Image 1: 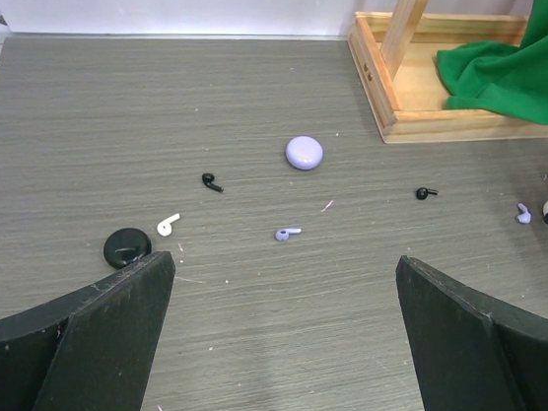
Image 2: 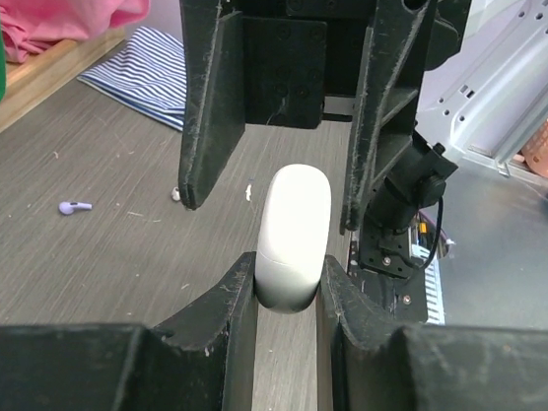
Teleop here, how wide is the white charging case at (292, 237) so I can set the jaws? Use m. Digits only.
0.020
